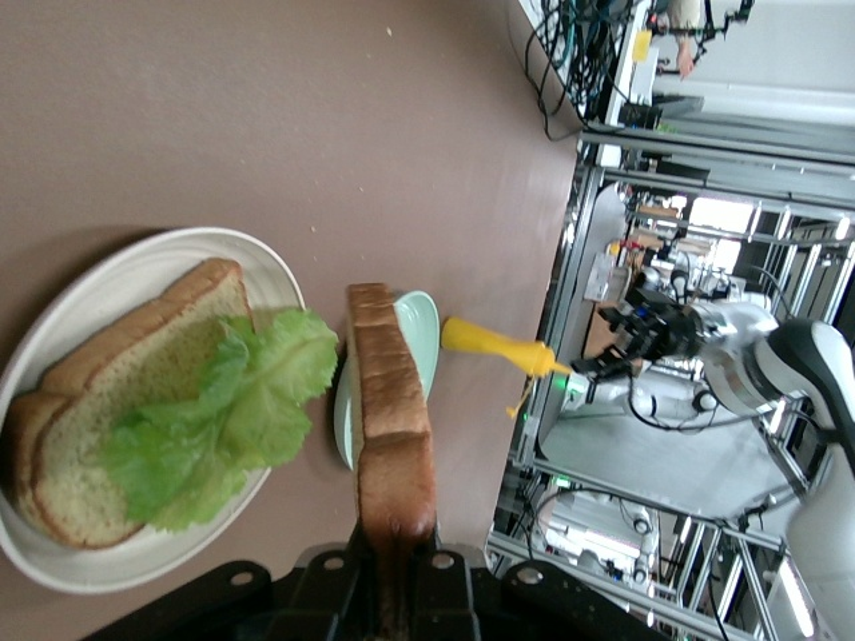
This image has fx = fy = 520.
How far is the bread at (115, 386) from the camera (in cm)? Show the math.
Actual span: about 12.6 cm
Edge pixels: (43, 530), (164, 291)
Span in pixels = sqrt((164 - 43)^2 + (530 - 291)^2) = 268 px
Depth = focal length * actual span / span in pixels = 520 * 12.6 / 268 = 24.4 cm
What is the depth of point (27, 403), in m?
0.224
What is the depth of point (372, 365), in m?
0.146
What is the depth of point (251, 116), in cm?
31.3
